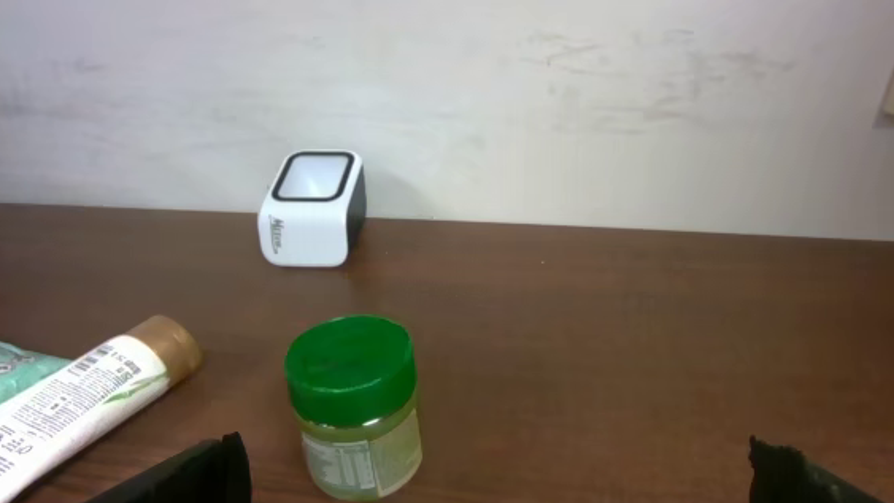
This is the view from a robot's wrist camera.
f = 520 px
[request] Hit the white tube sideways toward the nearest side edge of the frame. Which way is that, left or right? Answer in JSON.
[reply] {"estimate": "left"}
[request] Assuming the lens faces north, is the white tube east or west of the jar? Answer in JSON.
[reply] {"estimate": "west"}
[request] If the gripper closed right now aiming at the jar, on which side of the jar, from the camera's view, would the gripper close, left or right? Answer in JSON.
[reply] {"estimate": "right"}
